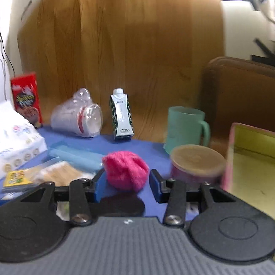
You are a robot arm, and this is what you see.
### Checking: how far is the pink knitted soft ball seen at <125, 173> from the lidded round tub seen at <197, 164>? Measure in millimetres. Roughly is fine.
Around 97 mm, point to point.

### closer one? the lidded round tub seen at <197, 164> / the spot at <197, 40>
The lidded round tub seen at <197, 164>.

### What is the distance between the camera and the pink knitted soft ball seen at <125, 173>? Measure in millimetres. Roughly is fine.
Its depth is about 205 mm.

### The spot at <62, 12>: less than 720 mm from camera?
Yes

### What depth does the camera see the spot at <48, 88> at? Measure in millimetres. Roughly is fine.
508 mm.

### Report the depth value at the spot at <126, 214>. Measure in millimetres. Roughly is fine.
Maybe 165 mm.

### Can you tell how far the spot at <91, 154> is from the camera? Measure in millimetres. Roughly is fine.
The depth is 266 mm.

